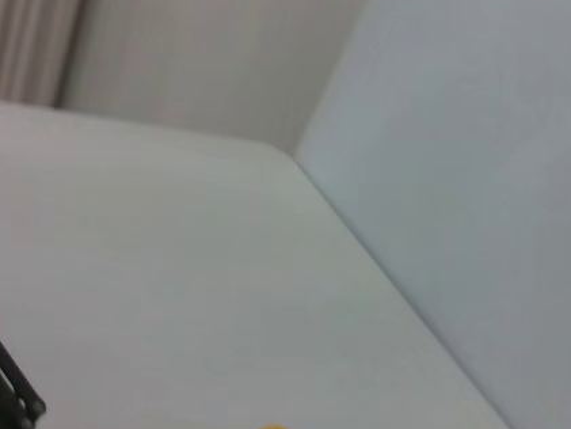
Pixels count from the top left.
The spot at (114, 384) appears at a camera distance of 400 millimetres.
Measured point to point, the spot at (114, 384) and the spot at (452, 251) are 265 millimetres apart.
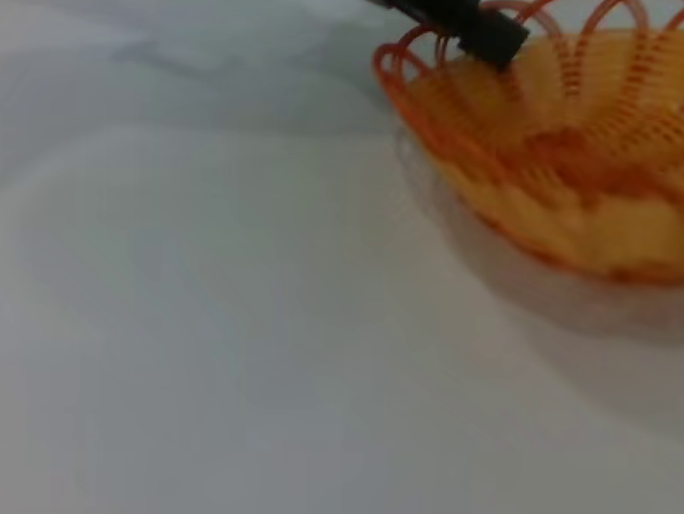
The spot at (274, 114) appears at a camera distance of 432 millimetres.
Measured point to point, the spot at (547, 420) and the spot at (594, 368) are 26 millimetres apart.
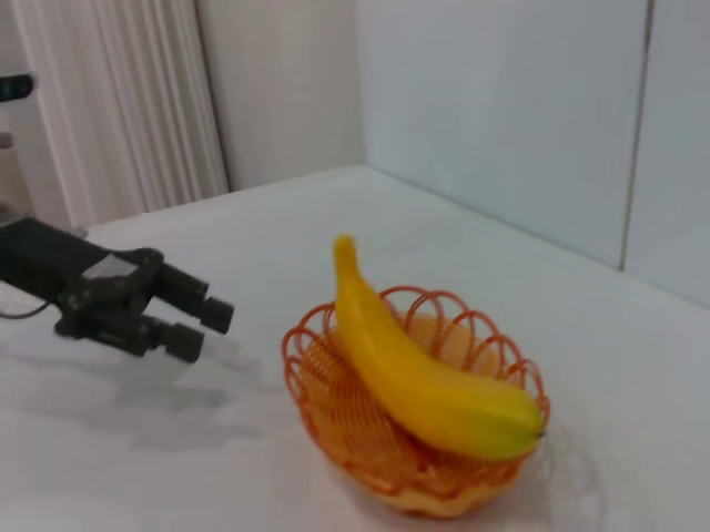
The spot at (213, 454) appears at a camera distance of 376 millimetres.
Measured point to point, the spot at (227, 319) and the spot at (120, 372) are 102 millimetres apart.
